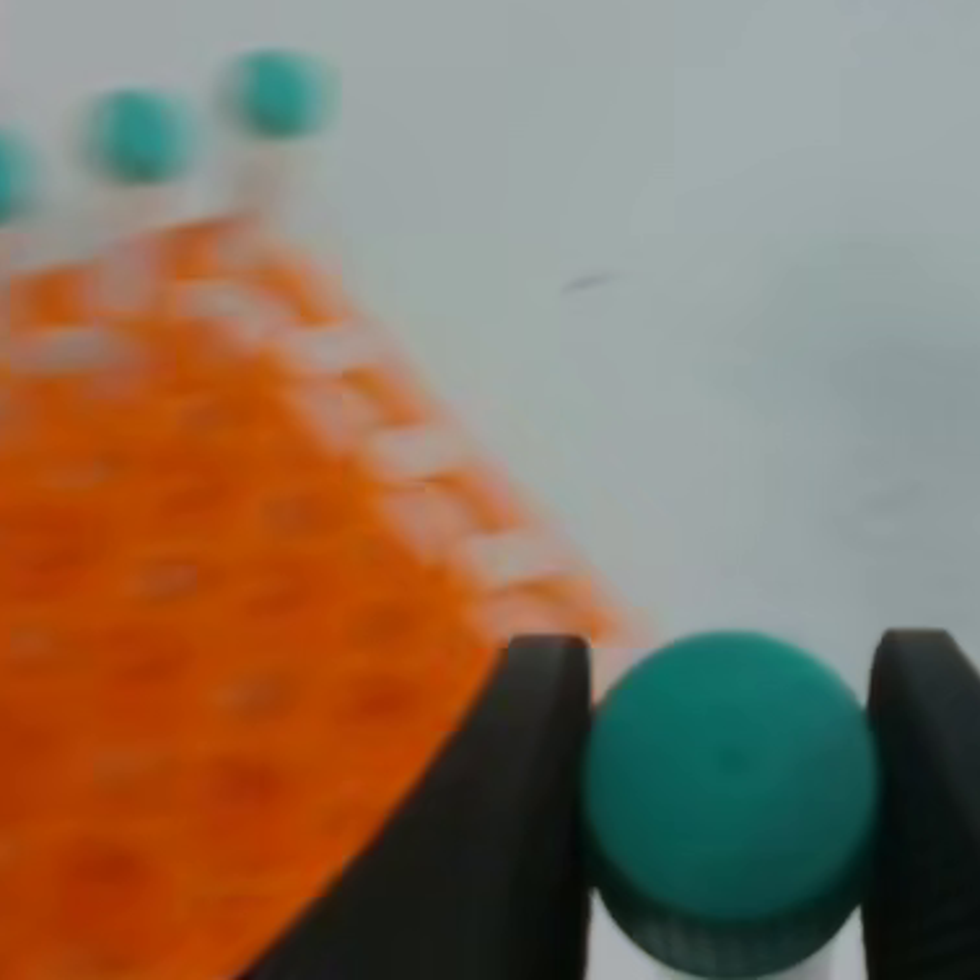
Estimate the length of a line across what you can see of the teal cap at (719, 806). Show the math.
Actual size ≈ 1.9 cm
Edge pixels: (584, 806), (875, 806)
Apparent size = 875 − 584 = 291 px
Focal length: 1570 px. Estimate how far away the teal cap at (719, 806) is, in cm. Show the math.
Depth = focal length × actual size / apparent size = 1570 × 1.9 / 291 = 10.3 cm
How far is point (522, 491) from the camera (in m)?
0.470
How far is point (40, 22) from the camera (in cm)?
50.9
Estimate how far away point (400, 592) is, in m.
0.415
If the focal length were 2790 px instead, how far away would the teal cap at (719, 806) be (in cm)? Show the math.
Depth = focal length × actual size / apparent size = 2790 × 1.9 / 291 = 18.2 cm
